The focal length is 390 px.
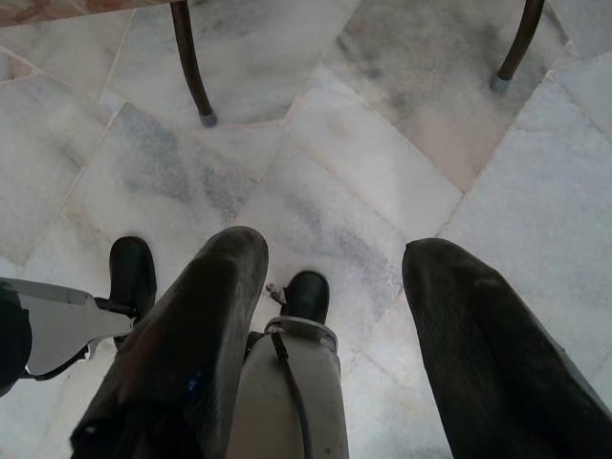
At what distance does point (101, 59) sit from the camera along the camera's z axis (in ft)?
2.145

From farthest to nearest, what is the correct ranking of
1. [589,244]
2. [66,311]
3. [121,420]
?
[589,244]
[66,311]
[121,420]

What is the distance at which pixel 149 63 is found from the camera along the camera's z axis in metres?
0.649

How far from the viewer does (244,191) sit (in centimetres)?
64.1

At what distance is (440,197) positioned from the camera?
623 mm

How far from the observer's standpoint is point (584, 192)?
2.011ft

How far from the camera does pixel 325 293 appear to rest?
0.616m

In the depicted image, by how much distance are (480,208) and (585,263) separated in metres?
0.190

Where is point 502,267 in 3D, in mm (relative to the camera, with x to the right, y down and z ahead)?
(322, 68, 618)

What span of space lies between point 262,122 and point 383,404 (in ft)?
1.659

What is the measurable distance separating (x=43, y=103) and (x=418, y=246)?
2.525ft

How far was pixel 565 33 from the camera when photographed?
616 mm

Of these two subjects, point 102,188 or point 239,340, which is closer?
point 239,340

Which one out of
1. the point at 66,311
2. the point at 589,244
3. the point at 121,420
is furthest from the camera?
the point at 589,244

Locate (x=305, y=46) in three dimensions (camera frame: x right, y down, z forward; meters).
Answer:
(0.003, -0.299, 0.638)

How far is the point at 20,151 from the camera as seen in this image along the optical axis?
66.2 cm

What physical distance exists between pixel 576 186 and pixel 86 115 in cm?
82.5

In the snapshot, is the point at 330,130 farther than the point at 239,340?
Yes

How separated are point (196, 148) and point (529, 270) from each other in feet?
1.913

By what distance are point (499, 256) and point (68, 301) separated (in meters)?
0.608

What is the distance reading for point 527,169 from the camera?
0.618 meters

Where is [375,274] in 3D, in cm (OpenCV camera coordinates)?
(11.7, 8.1, 62.7)

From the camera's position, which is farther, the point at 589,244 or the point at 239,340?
the point at 589,244
